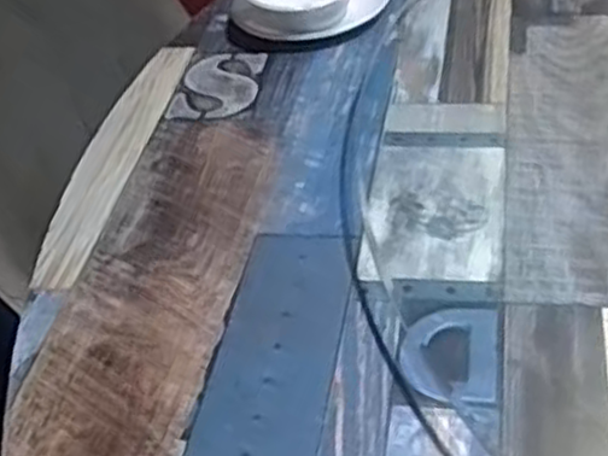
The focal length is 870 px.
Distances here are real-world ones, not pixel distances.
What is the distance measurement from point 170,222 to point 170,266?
56mm

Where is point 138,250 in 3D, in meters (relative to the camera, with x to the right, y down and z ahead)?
(-0.123, 0.016, 0.660)

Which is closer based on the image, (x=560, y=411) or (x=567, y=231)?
(x=560, y=411)

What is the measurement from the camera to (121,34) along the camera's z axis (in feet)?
3.77

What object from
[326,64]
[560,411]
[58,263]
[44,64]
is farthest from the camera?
[44,64]

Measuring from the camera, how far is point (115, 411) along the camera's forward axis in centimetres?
54.8

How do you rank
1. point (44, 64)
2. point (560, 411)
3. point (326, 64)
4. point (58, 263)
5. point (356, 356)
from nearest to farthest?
point (560, 411), point (356, 356), point (58, 263), point (326, 64), point (44, 64)

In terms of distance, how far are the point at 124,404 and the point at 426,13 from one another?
0.50 m

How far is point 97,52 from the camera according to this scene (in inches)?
44.68

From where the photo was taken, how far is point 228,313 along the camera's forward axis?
0.60 metres

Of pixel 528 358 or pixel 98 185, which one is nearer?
pixel 528 358

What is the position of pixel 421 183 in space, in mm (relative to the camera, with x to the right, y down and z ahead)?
(89, -33, 657)

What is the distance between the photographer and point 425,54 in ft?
2.61

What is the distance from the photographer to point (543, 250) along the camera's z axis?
0.59m

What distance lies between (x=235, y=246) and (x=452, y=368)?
19.6 cm

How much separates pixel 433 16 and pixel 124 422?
0.51 metres

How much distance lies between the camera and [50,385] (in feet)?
1.88

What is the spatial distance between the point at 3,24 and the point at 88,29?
110mm

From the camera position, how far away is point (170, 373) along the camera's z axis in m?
0.56

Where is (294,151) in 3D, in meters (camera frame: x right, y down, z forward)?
(-0.007, -0.063, 0.718)

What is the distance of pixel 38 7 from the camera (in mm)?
1074

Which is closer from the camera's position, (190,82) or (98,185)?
(98,185)

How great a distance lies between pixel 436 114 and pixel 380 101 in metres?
0.05
